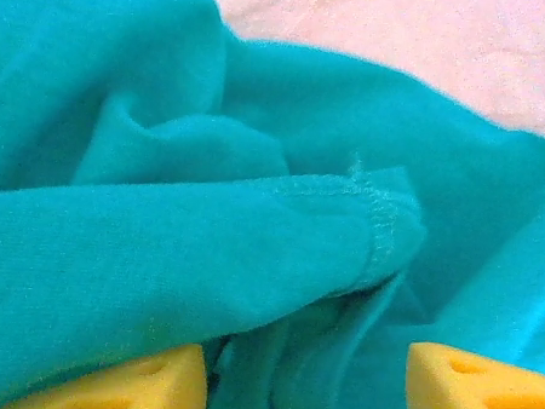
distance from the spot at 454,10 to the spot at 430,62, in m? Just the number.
0.026

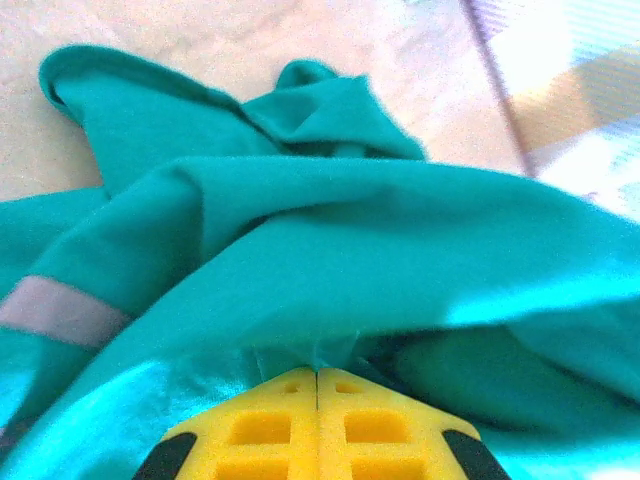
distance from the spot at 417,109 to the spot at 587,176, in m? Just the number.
0.346

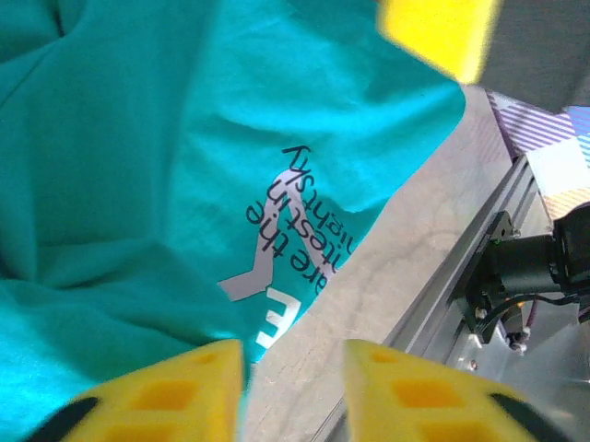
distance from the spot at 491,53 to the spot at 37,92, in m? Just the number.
0.165

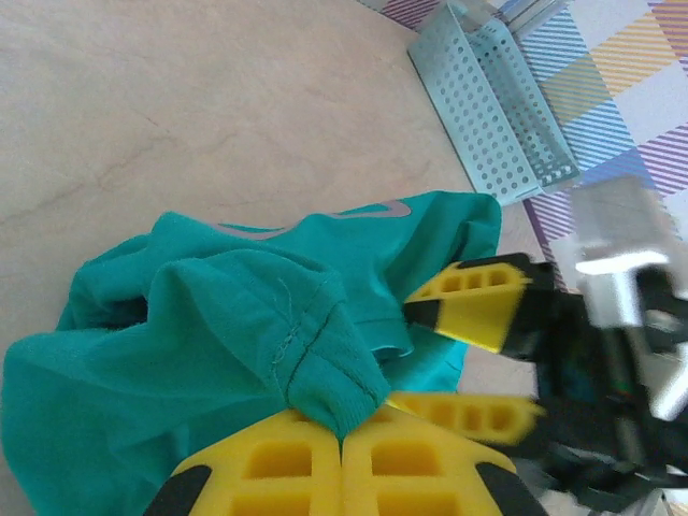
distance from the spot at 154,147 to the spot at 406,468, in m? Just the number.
0.290

